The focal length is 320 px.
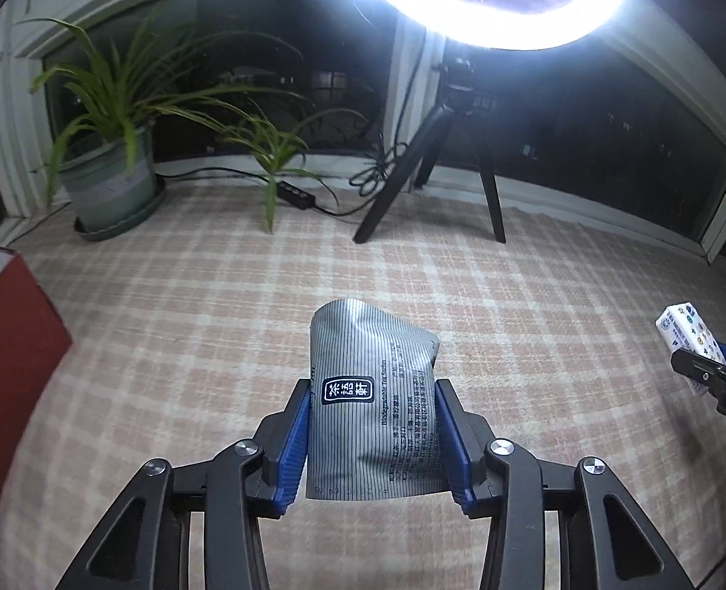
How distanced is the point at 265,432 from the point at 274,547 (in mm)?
99

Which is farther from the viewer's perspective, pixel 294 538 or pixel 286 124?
pixel 286 124

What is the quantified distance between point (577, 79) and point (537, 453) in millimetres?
488

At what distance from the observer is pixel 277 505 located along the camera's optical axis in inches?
2.36

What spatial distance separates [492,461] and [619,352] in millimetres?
271

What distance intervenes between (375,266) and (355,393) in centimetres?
19.9

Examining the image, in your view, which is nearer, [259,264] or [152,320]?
[152,320]

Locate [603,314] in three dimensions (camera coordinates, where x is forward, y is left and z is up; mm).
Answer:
(266, -253, -19)

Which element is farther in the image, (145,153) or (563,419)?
(145,153)

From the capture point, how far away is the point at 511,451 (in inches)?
2.70

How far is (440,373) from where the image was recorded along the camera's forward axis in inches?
8.26

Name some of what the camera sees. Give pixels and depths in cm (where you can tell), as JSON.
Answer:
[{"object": "tissue pack", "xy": [688, 331]}, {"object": "potted plant", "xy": [111, 167]}, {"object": "grey striped tea pouch", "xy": [373, 401], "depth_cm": 9.4}, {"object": "pink plaid blanket", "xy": [199, 313], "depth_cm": 23.1}]

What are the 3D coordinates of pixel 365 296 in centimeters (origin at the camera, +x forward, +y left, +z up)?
(25.7, -0.2, -0.1)

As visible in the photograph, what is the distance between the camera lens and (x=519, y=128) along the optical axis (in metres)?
0.381

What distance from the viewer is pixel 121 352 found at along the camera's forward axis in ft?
0.634

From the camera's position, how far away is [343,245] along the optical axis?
0.306 meters

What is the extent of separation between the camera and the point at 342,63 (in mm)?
327

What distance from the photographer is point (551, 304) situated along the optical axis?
271mm
